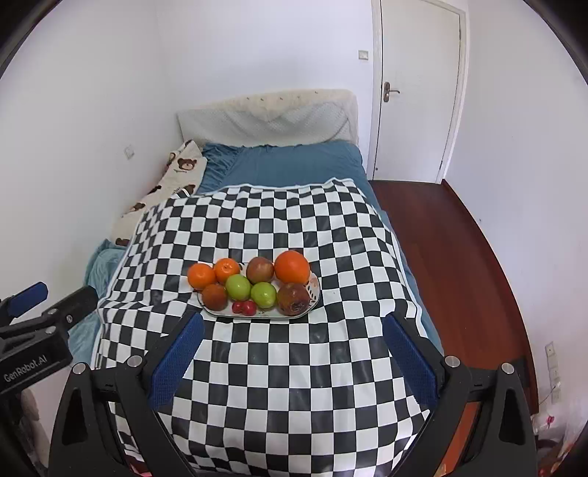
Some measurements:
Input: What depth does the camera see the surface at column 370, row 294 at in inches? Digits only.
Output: 18
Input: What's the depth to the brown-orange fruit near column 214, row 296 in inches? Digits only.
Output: 18
